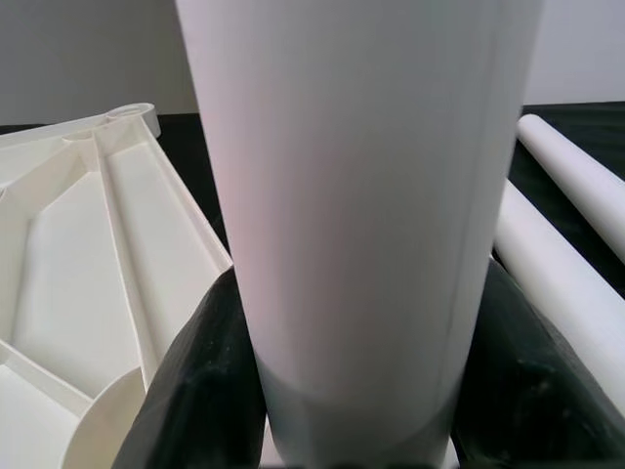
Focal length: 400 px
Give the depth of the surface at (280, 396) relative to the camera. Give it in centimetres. 6.2 cm.
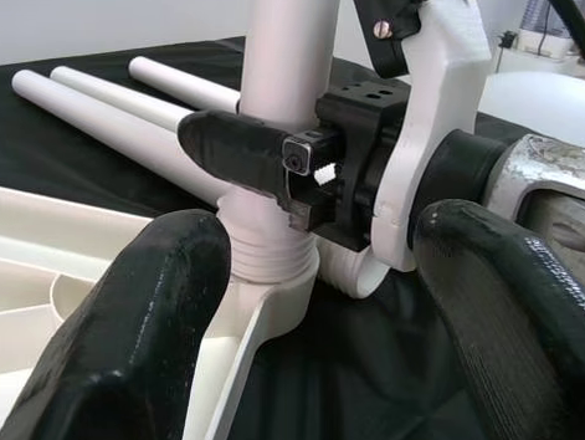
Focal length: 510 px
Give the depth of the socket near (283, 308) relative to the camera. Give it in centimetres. 26.1 cm.
